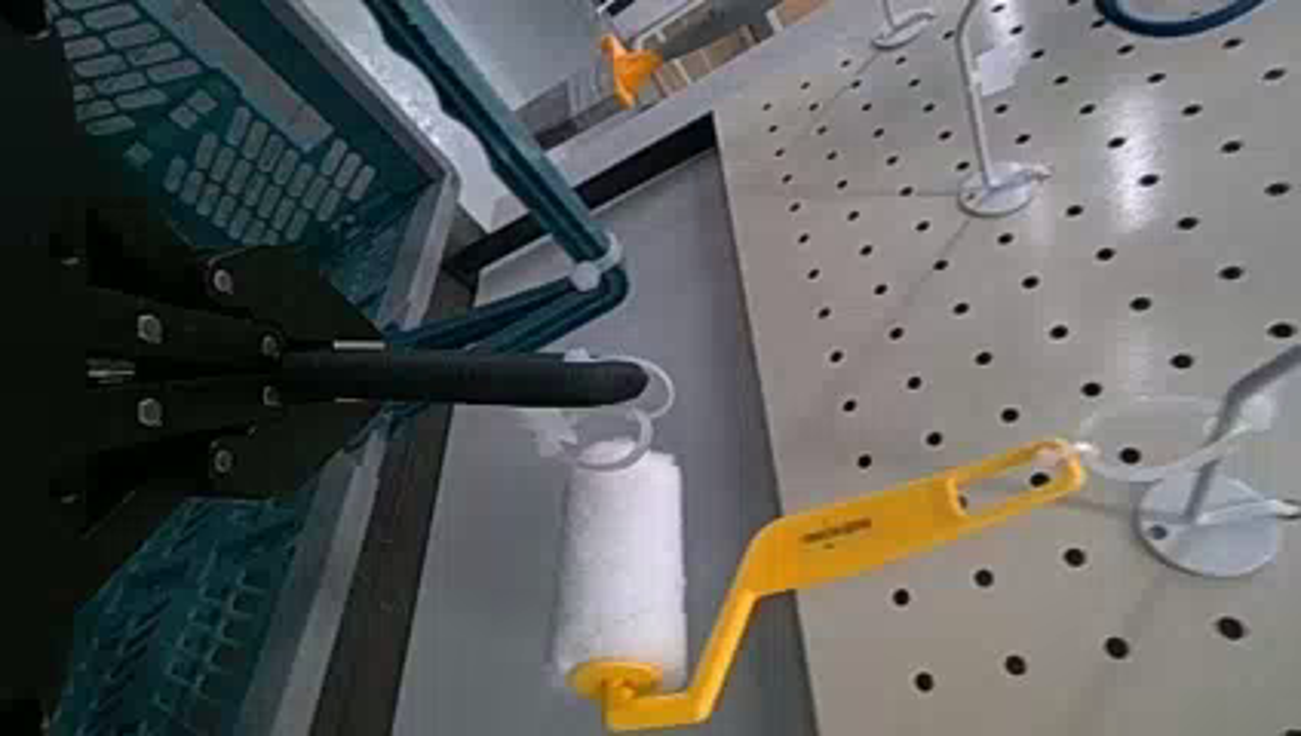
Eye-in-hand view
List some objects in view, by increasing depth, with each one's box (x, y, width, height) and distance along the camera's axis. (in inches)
1. yellow paint roller: [558, 439, 528, 291], 7.4 in
2. white pegboard: [715, 0, 586, 736], 12.0 in
3. white metal hook: [954, 0, 95, 218], 12.3 in
4. teal plastic basket: [49, 0, 408, 736], 12.7 in

